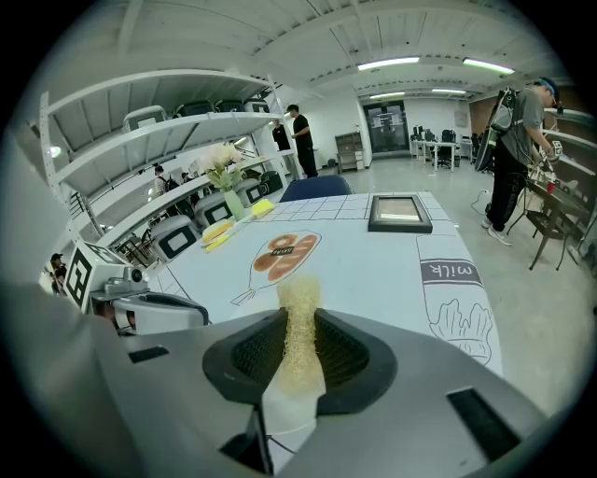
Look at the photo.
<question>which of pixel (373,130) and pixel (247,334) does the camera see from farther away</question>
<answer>pixel (373,130)</answer>
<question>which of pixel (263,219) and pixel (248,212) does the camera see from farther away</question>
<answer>pixel (248,212)</answer>
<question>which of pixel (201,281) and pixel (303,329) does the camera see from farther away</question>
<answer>pixel (201,281)</answer>
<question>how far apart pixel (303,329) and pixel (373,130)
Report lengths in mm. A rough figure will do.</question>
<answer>6175</answer>
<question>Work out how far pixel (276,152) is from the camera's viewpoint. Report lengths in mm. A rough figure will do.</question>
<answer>1307</answer>
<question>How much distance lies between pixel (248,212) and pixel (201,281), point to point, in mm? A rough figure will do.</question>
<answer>372</answer>
